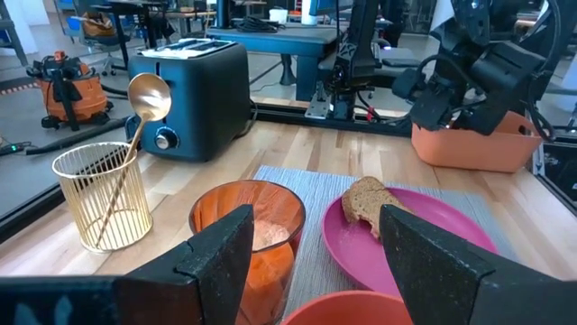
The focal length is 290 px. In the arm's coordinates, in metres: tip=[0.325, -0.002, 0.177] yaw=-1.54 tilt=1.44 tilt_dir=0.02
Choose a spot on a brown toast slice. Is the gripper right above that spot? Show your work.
Brown toast slice: at (367, 194)
Where the gripper would land: below the image
Error right in the image: about 0.100 m
Error up in the image: about 0.244 m
Image right, in the arm's axes = (cos(yaw), sin(yaw)) = (cos(-1.54), sin(-1.54)) = (0.031, -1.000)
Image up, in the arm's axes = (-sin(yaw), cos(yaw)) = (1.000, 0.031)
Move = error right * image right + error up * image up = 0.100 * (0.031, -1.000) + 0.244 * (1.000, 0.031) = (0.247, -0.092) m
Target = tip + move = (0.325, -0.002) + (0.247, -0.092) = (0.572, -0.094) m
Length of the move = sqrt(0.247^2 + (-0.092)^2) = 0.264 m
Lined up (within 0.02 m)? 0.264 >= 0.02, so no
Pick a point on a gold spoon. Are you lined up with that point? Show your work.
Gold spoon: at (149, 89)
Where the gripper would land: below the image
Error right in the image: about -0.165 m
Error up in the image: about 0.228 m
Image right, in the arm's axes = (cos(yaw), sin(yaw)) = (cos(-1.54), sin(-1.54)) = (0.031, -1.000)
Image up, in the arm's axes = (-sin(yaw), cos(yaw)) = (1.000, 0.031)
Move = error right * image right + error up * image up = -0.165 * (0.031, -1.000) + 0.228 * (1.000, 0.031) = (0.223, 0.172) m
Target = tip + move = (0.325, -0.002) + (0.223, 0.172) = (0.548, 0.170) m
Length of the move = sqrt(0.223^2 + 0.172^2) = 0.282 m
Lined up (within 0.02 m)? 0.282 >= 0.02, so no
